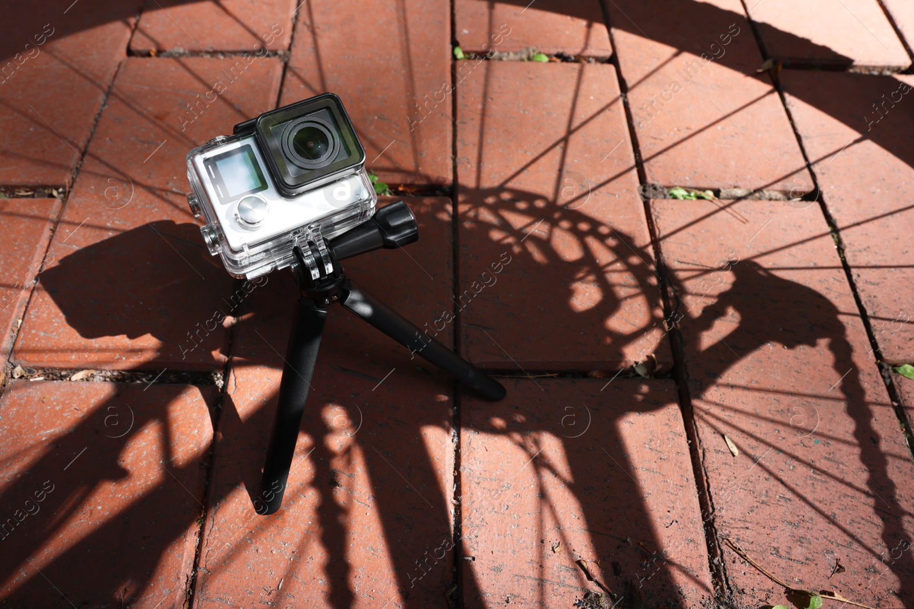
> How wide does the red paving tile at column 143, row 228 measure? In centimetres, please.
11.2
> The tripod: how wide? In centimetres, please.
9.6
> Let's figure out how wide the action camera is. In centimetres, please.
6.7
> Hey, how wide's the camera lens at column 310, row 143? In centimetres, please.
2.1
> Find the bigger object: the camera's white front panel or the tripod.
tripod
